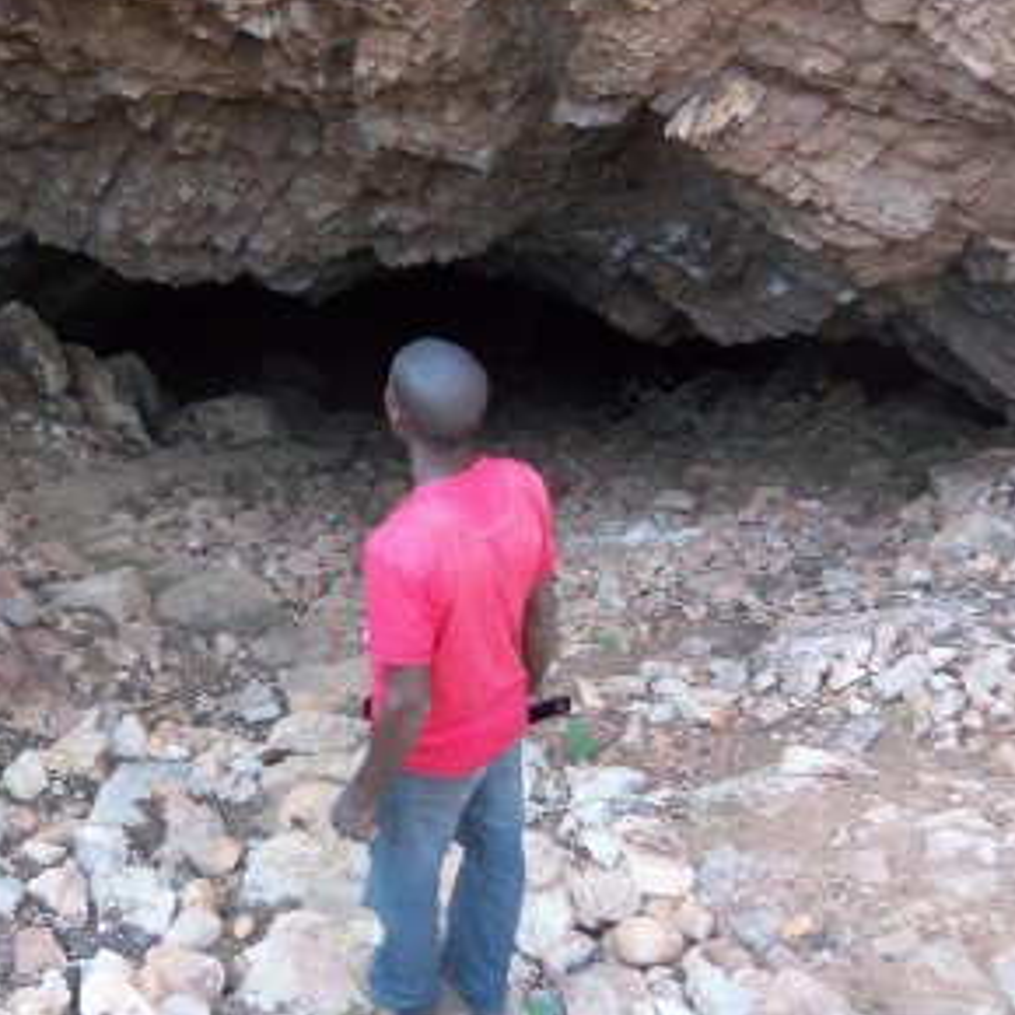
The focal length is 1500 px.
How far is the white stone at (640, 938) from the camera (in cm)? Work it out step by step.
Endpoints: (605, 941), (686, 941)
True span ≈ 14.5 cm
Span in the image = 686 − 605 = 81 px
Distance from the camera = focal length × true span ÷ span in the image = 1500 × 14.5 ÷ 81 = 268.5 cm
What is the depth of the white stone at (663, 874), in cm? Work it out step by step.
Endpoints: (624, 865), (693, 882)
True span ≈ 13.5 cm
Span in the image = √((693 − 624)² + (882 − 865)²) = 71 px
Distance from the camera = focal length × true span ÷ span in the image = 1500 × 13.5 ÷ 71 = 285.2 cm
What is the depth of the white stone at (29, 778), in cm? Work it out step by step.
Endpoints: (27, 749), (27, 802)
True span ≈ 11.5 cm
Span in the image = 802 − 749 = 53 px
Distance from the camera = focal length × true span ÷ span in the image = 1500 × 11.5 ÷ 53 = 325.5 cm
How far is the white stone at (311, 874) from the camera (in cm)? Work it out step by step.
Endpoints: (243, 870), (366, 870)
True span ≈ 24.4 cm
Span in the image = 366 − 243 = 123 px
Distance from the camera = focal length × true span ÷ span in the image = 1500 × 24.4 ÷ 123 = 297.6 cm
